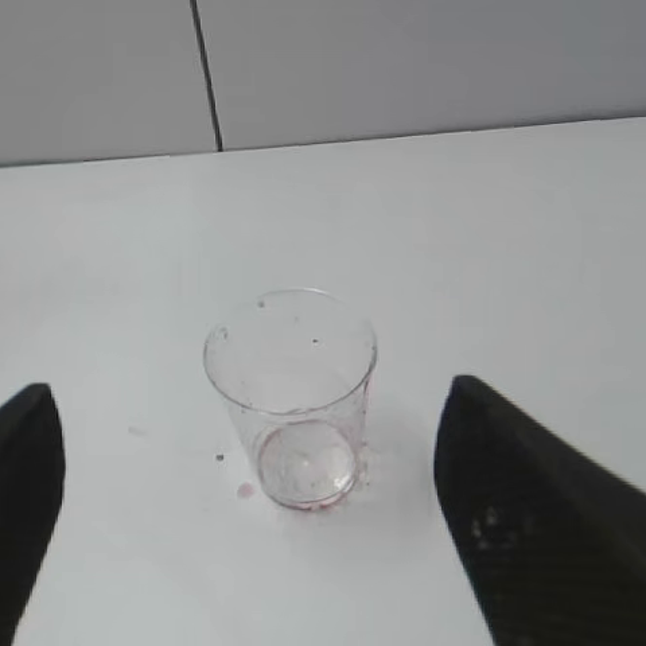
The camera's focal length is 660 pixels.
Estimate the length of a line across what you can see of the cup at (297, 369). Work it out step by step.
Physical span ≈ 10.2 cm
Edges: (262, 297), (355, 485)
Span in pixels = √((355 - 262)² + (485 - 297)²) = 210 px
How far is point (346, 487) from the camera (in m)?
0.317
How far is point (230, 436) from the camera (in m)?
0.352
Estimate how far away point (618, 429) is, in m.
0.327
